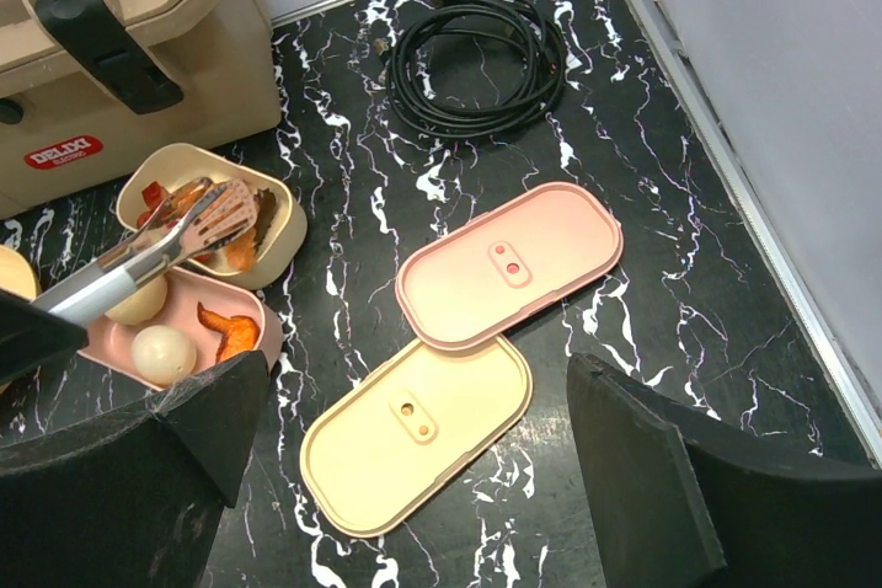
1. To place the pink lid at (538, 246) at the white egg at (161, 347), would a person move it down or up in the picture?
Down.
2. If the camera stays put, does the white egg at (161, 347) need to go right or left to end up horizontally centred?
Right.
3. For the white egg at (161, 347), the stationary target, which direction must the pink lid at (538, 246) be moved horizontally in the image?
Left.
